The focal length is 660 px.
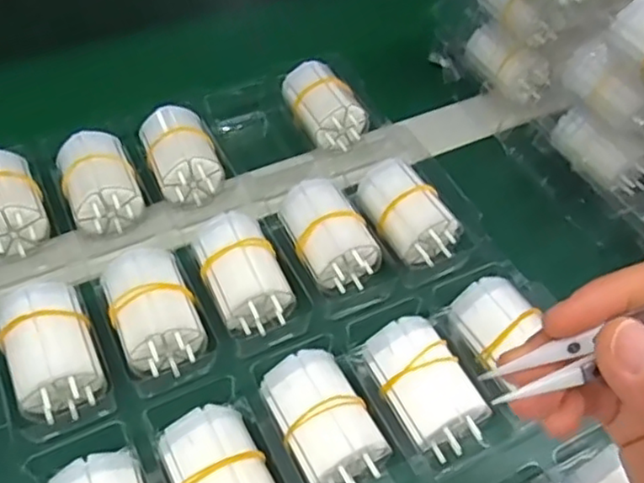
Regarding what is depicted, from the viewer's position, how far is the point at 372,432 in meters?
0.291

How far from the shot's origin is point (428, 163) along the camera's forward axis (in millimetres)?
399

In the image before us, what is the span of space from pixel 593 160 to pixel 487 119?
0.080 meters

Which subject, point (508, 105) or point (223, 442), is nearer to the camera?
point (223, 442)

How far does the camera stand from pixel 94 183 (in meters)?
0.363

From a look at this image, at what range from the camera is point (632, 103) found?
0.381 meters

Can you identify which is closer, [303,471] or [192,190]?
[303,471]

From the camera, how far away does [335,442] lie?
0.927ft

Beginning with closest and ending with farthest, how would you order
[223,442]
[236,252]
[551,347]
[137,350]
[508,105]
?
1. [551,347]
2. [223,442]
3. [137,350]
4. [236,252]
5. [508,105]

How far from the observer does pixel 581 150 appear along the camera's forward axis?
418 mm

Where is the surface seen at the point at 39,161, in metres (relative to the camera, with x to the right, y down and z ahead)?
(-0.170, -0.048, 0.392)

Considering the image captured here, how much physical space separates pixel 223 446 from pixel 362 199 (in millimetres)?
170

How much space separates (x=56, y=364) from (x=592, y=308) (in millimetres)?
227

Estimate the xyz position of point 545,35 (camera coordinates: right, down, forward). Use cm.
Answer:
(15.3, -14.1, 45.1)

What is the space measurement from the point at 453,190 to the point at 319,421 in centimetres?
16.8

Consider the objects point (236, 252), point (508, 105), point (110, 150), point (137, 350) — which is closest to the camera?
point (137, 350)

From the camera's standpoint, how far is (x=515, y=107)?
0.449 metres

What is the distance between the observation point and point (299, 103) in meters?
0.430

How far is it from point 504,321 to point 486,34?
0.814 feet

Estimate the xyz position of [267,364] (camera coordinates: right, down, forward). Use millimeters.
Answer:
(-27, 60, 320)

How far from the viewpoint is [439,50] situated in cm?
48.5

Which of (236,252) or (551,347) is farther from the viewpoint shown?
(236,252)

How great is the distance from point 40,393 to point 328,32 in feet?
5.760
